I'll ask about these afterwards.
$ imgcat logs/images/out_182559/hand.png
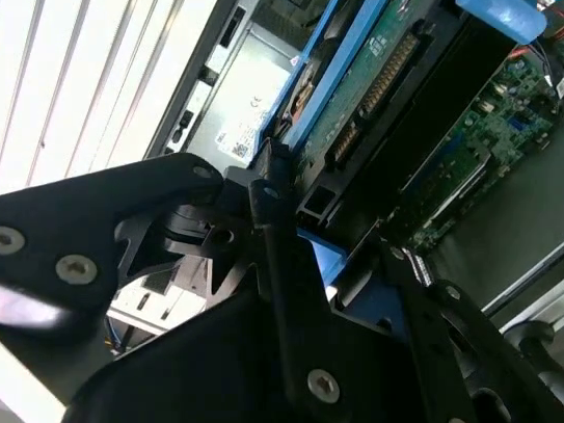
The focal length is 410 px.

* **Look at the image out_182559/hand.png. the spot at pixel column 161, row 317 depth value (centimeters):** 65
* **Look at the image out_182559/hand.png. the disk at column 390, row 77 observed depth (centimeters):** 11
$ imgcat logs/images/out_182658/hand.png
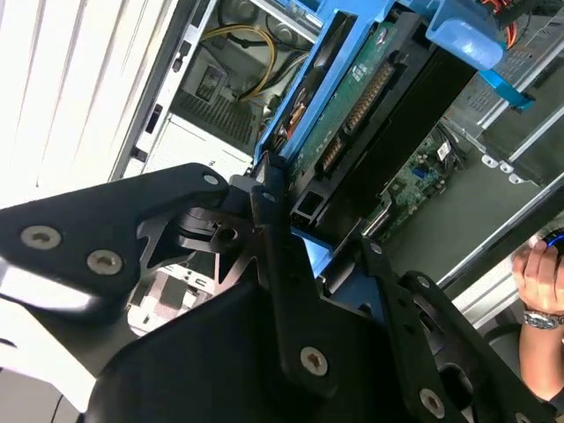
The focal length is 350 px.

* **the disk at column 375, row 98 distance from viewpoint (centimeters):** 11
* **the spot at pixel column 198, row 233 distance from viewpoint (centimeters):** 11
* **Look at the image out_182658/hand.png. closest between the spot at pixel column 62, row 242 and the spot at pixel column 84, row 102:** spot at pixel column 62, row 242
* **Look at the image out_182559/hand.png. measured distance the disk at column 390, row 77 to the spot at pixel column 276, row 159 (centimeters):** 5
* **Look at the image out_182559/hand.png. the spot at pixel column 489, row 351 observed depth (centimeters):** 10
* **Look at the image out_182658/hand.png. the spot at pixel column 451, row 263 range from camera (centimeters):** 37
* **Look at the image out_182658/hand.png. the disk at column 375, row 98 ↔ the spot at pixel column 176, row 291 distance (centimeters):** 41
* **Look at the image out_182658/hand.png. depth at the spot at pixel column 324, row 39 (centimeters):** 17
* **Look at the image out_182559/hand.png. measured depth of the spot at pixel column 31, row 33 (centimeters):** 43
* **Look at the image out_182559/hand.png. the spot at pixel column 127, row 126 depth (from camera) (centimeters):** 48
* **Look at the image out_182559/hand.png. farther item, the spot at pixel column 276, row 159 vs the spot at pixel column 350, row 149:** spot at pixel column 276, row 159
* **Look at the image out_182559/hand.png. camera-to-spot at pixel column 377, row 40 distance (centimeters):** 12
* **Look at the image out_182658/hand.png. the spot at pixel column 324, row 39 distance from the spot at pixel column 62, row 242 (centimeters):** 15
